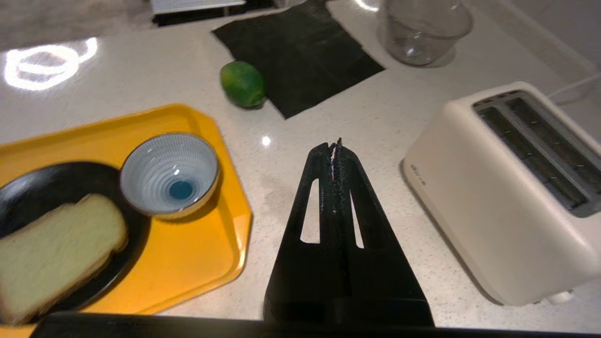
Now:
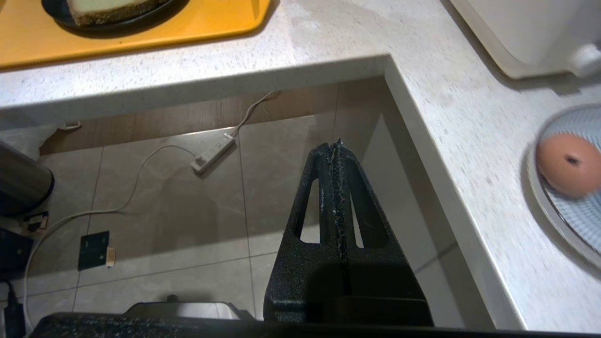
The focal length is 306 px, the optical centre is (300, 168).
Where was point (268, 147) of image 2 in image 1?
hidden
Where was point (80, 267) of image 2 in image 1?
out of view
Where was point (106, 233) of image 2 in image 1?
out of view
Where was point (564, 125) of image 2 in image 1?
out of view
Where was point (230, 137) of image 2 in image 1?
hidden
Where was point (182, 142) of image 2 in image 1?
hidden
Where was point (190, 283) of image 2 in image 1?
out of view
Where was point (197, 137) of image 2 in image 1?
hidden
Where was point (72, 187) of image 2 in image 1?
out of view
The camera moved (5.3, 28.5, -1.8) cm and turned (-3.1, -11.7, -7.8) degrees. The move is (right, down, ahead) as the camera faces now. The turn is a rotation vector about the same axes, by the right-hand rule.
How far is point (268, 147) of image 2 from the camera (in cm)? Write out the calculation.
Match in image 1: hidden, so can't triangulate
Estimated depth: about 129.7 cm
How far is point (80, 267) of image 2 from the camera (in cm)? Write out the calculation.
Match in image 1: out of view, so can't triangulate
Estimated depth: about 106.5 cm
